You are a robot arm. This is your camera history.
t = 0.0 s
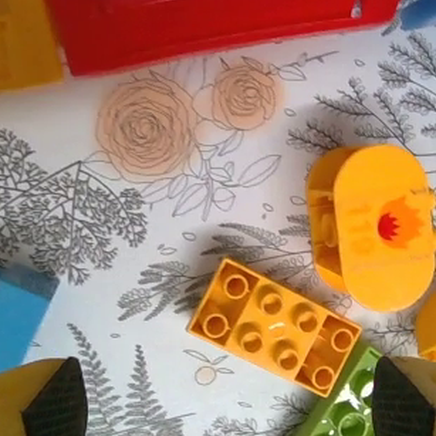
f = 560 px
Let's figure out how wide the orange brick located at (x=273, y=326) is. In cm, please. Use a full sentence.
A gripper closing on the orange brick located at (x=273, y=326) needs an opening of about 3.1 cm.
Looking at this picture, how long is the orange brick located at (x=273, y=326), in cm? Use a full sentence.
In real life, the orange brick located at (x=273, y=326) is about 6.3 cm long.
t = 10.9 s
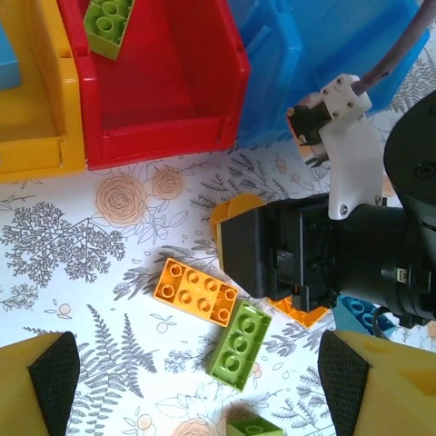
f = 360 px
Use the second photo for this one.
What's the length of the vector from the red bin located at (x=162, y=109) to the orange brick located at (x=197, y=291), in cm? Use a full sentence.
In the real scene, the red bin located at (x=162, y=109) and the orange brick located at (x=197, y=291) are separated by 15.6 cm, point to point.
